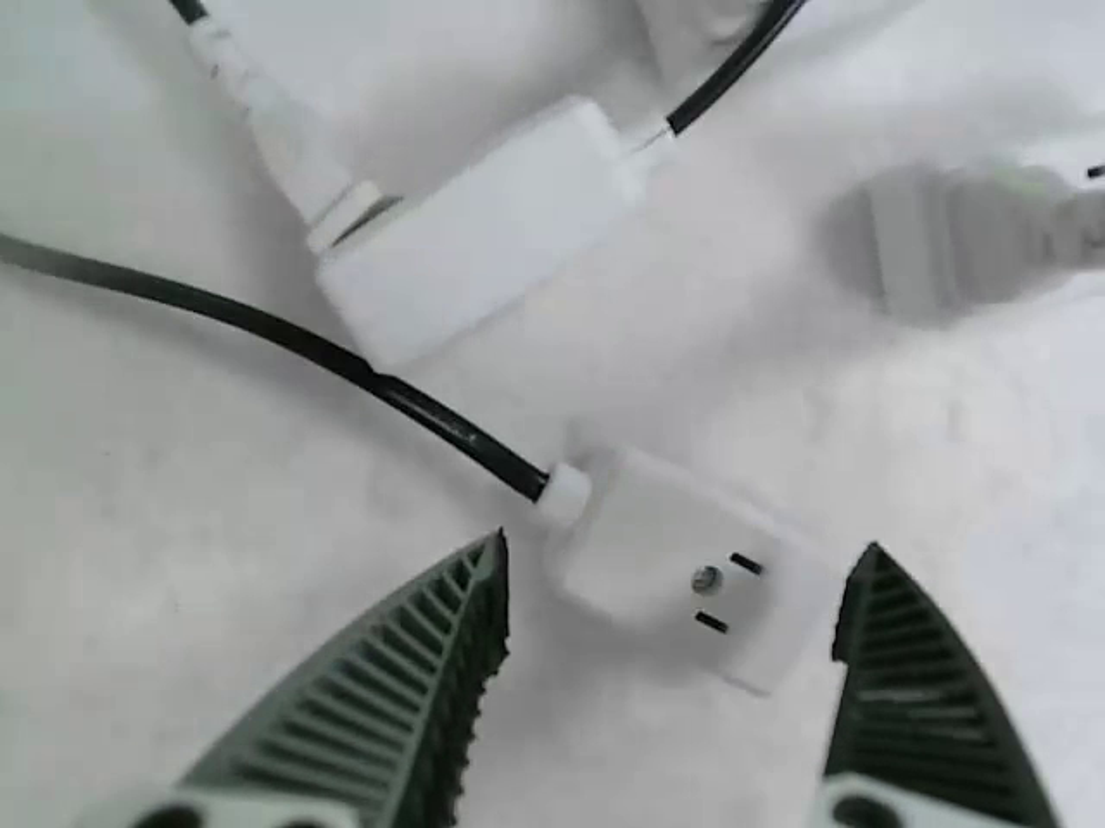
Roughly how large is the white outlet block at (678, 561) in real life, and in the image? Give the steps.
Real span ≈ 4.7 cm
Edges: (583, 515), (815, 627)
Apparent span = √((815 - 583)² + (627 - 515)²) = 258 px
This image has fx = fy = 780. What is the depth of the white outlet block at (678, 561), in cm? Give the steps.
Distance from the camera = focal length · real span / apparent span = 780 · 4.7 / 258 = 14.2 cm
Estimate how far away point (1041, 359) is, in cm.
15.4
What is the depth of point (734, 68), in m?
0.12
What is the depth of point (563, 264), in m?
0.12
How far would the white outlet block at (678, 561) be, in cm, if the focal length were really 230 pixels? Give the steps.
Distance from the camera = focal length · real span / apparent span = 230 · 4.7 / 258 = 4.2 cm
